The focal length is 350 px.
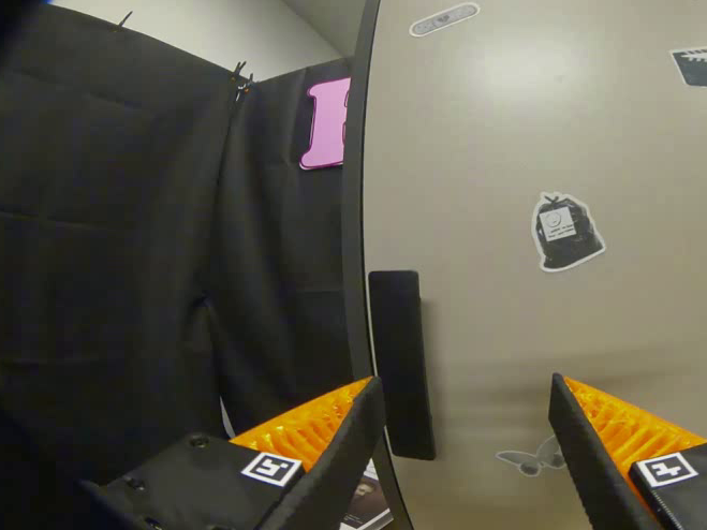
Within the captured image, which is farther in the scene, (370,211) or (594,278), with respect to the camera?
(370,211)

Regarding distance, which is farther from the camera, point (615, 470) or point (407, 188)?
point (407, 188)

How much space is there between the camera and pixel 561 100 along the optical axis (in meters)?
0.155

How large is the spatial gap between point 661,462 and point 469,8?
1.029ft

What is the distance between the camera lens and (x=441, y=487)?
0.207m

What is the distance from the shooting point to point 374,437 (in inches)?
5.46

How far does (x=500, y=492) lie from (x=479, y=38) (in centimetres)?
37.3

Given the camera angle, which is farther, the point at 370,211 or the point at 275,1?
the point at 275,1

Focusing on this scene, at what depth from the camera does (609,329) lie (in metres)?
0.149

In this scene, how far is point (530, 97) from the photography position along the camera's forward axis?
0.165 m

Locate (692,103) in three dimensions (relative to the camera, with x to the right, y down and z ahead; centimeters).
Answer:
(19.5, -11.3, 10.9)

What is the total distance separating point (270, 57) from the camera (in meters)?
1.936

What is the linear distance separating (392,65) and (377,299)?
0.605 feet

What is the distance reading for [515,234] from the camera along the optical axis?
0.174m

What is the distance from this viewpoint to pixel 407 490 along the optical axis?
22.1 cm

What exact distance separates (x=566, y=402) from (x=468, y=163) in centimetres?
15.5

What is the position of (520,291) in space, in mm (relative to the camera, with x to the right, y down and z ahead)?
(91, 18, 174)
